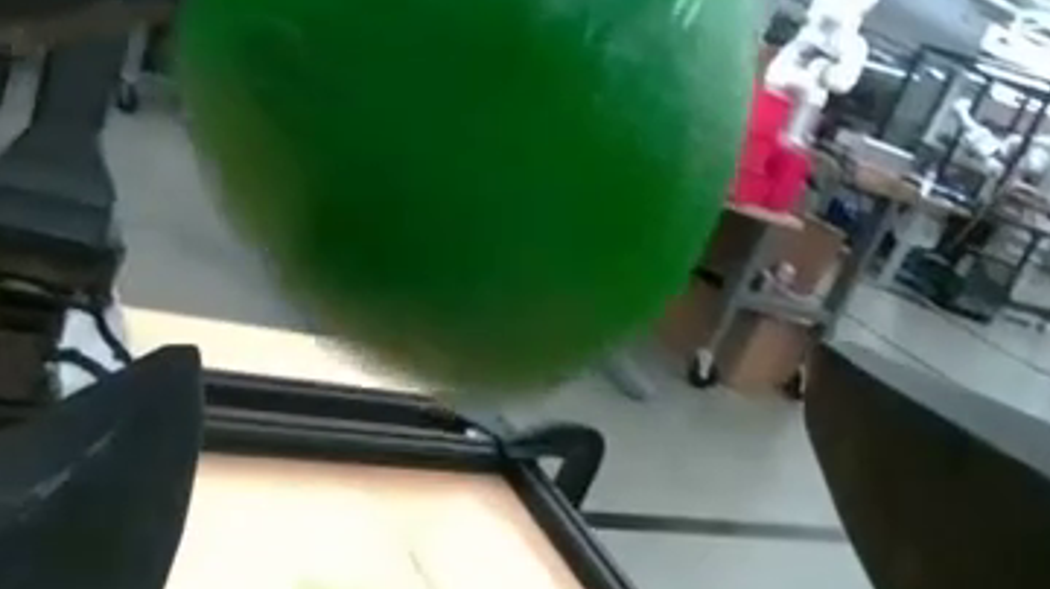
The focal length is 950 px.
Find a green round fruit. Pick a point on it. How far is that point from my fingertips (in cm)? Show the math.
Where the fingertips would meet: pixel (504, 378), depth ≈ 10.9 cm
Green round fruit: pixel (471, 42), depth ≈ 7.8 cm
Ahead = object depth − fingertip depth = 7.8 − 10.9 = -3.1 cm
Right of the fingertips ≈ -0.6 cm
Down from the fingertips ≈ -3.3 cm
Distance = √(ahead² + right² + down²) = √((-3.1)² + (-0.6)² + (-3.3)²) = 4.6 cm
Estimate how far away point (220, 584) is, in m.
0.498
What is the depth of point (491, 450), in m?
0.702
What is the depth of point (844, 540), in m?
2.775
